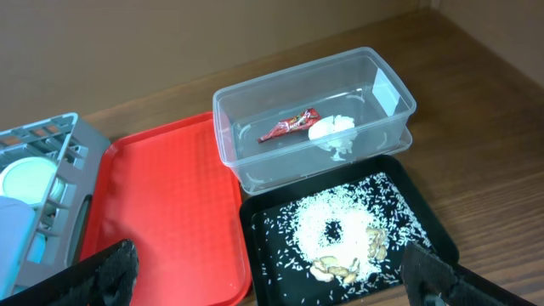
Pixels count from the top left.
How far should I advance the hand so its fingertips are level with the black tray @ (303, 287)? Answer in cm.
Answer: 20.6 cm
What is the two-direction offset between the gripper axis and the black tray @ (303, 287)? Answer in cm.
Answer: Right: 4.7 cm, then down: 26.8 cm
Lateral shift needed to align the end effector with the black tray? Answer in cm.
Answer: Right: 4.7 cm
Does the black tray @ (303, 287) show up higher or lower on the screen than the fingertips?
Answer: Lower
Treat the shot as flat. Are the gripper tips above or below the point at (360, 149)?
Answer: Below
